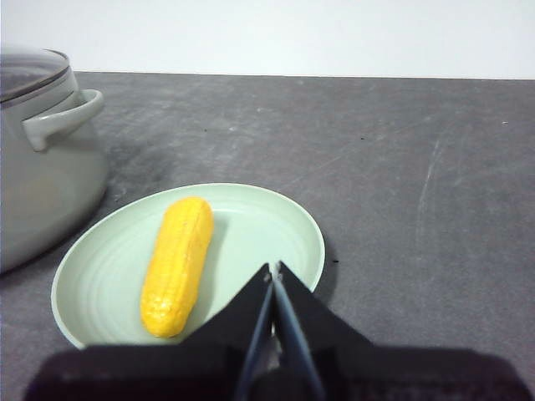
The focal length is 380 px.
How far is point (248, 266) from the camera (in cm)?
30.3
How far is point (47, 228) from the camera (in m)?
0.307
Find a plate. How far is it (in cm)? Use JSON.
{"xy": [261, 227], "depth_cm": 34.1}
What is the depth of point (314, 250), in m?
0.294
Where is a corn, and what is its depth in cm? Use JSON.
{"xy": [170, 291], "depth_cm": 24.3}
